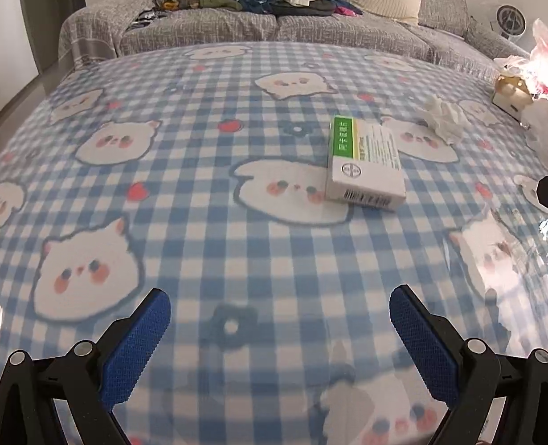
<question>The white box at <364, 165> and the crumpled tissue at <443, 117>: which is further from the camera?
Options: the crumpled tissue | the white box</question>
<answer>the crumpled tissue</answer>
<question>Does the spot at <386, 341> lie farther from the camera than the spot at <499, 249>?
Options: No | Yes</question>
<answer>No</answer>
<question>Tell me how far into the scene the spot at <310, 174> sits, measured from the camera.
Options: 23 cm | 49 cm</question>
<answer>23 cm</answer>
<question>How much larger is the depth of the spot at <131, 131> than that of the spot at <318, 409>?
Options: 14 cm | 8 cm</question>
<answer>14 cm</answer>
